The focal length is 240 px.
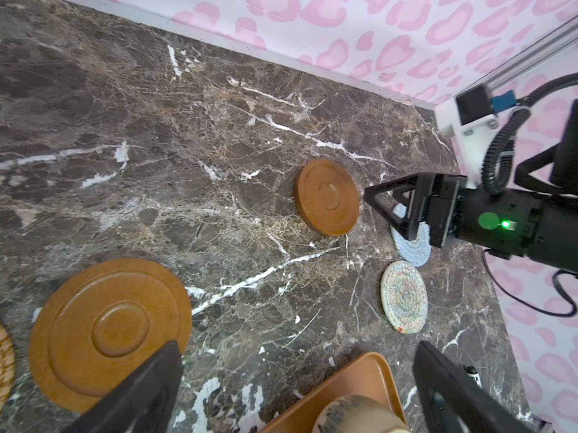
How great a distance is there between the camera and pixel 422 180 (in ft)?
0.76

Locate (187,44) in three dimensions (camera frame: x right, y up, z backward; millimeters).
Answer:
(-128, 203, -310)

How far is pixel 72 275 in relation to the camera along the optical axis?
0.680 feet

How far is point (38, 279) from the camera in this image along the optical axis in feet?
0.65

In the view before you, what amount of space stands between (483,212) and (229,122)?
0.29 metres

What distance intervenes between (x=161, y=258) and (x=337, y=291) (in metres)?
0.22

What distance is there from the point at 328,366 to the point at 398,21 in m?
0.49

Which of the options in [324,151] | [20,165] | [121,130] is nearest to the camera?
[20,165]

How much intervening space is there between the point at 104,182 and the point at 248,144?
0.517 feet

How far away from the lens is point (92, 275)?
20.5cm

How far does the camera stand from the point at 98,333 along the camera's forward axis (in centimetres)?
20.1

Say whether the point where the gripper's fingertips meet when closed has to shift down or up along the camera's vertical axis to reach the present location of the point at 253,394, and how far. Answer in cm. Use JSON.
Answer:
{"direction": "down", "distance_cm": 12.0}

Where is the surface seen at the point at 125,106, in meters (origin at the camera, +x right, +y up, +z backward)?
(-0.170, 0.108, -0.258)

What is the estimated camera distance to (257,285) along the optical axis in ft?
0.91

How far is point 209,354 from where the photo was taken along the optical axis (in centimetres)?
24.1

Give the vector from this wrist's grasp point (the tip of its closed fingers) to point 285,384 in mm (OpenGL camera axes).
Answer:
(-5, -122, -174)

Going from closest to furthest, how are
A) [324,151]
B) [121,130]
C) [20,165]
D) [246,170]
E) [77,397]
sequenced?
1. [77,397]
2. [20,165]
3. [121,130]
4. [246,170]
5. [324,151]

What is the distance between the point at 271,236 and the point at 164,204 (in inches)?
4.77

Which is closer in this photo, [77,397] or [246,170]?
[77,397]

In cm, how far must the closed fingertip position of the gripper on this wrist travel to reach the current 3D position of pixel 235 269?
18.7

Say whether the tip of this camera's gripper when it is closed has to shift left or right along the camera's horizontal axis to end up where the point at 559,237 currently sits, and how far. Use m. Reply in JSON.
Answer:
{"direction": "right", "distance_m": 0.208}

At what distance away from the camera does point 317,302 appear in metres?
0.31

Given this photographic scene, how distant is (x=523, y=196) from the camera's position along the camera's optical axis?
203 millimetres

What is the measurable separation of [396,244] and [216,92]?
34.4 centimetres

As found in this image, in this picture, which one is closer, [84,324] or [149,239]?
[84,324]

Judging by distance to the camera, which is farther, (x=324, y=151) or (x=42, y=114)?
(x=324, y=151)

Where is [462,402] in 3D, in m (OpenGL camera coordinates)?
(0.049, -0.048, -0.066)
